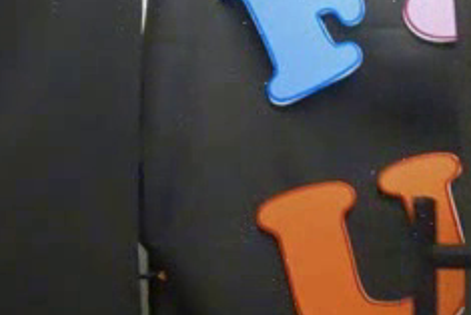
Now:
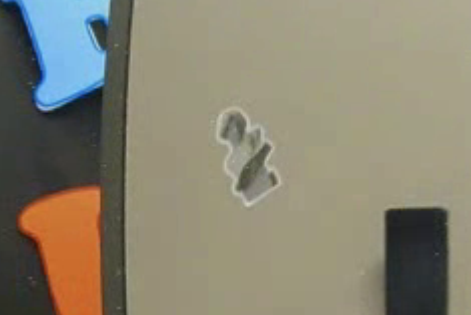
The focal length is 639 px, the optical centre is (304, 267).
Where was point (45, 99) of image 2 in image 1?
[279, 93]
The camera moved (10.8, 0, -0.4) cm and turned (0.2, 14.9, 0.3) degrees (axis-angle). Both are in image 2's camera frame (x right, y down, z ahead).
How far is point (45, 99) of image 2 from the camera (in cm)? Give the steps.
In image 1: (279, 93)
Lens distortion: too large to triangulate
Depth by eye ~ 78.7 cm
